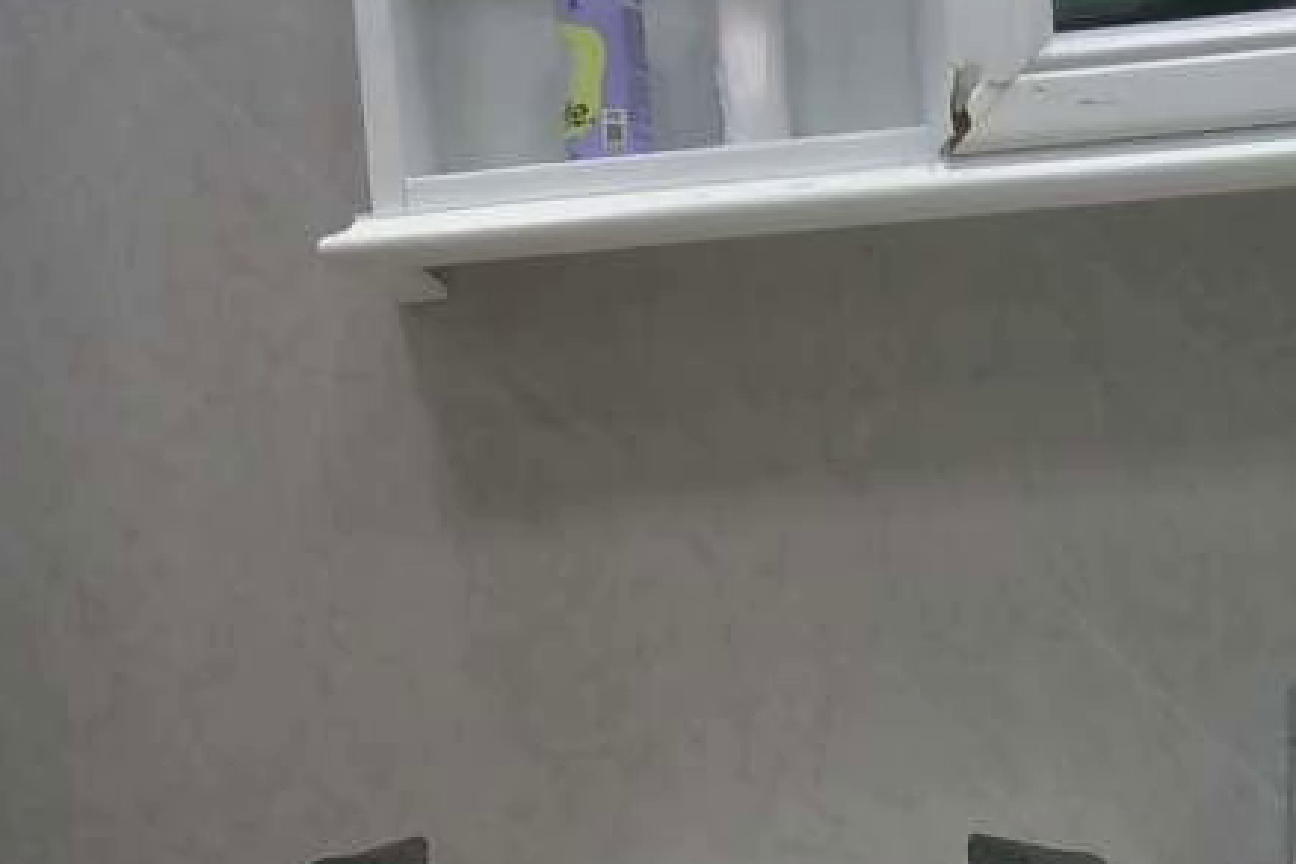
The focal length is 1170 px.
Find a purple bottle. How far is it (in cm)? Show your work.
Pixel: (608, 110)
Opposite edges: (567, 40), (643, 38)
Span in the image = sqrt((643 - 567)^2 + (40 - 38)^2) = 76 px
Real span ≈ 3.8 cm
Distance from the camera = focal length * real span / span in the image = 1170 * 3.8 / 76 = 58.5 cm
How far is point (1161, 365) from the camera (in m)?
0.64
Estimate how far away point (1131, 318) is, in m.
0.64
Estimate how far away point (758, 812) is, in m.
0.68
